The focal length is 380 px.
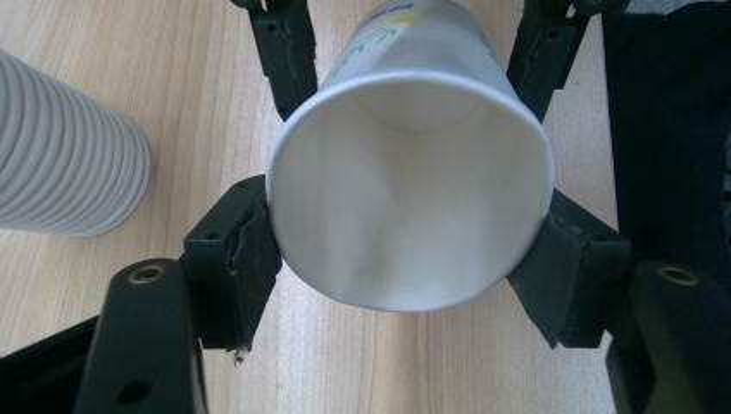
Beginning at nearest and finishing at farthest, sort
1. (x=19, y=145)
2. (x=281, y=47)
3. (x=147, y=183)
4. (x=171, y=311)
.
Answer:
(x=171, y=311) → (x=281, y=47) → (x=19, y=145) → (x=147, y=183)

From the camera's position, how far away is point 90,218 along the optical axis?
0.603ft

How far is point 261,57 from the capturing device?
0.362 feet

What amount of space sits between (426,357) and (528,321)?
0.05 m

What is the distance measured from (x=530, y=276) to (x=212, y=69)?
0.20 m

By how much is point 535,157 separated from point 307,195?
2.11 inches

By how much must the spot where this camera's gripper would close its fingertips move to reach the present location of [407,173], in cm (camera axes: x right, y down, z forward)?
(0.4, -1.3, 1.1)

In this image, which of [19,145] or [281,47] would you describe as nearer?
[281,47]

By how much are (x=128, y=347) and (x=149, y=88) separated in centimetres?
20.4

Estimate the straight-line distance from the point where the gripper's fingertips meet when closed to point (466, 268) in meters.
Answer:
0.03

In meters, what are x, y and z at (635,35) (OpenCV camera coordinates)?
(0.175, -0.112, 0.241)

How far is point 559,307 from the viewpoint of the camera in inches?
3.00

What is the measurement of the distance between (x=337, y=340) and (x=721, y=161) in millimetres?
212

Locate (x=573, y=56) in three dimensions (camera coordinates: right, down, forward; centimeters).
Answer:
(5.6, -4.1, 10.0)

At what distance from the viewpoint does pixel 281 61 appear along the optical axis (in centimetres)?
10.9

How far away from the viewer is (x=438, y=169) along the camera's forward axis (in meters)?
0.12

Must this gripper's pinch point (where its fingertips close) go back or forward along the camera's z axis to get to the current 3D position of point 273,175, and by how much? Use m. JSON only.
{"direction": "back", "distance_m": 0.031}

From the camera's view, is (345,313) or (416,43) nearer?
(416,43)

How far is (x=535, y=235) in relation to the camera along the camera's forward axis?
0.08m

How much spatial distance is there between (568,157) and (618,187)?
0.05 metres

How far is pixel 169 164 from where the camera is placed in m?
0.20

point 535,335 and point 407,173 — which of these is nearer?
point 407,173

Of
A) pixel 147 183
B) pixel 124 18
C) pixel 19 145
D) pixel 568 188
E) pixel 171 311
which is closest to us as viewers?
pixel 171 311

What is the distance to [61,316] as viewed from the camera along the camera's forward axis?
7.73 inches

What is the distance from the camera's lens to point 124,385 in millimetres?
48

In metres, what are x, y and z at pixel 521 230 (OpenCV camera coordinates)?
(0.036, 0.005, 0.086)

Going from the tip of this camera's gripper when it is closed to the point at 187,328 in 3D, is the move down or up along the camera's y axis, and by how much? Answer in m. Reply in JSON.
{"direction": "down", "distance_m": 0.017}
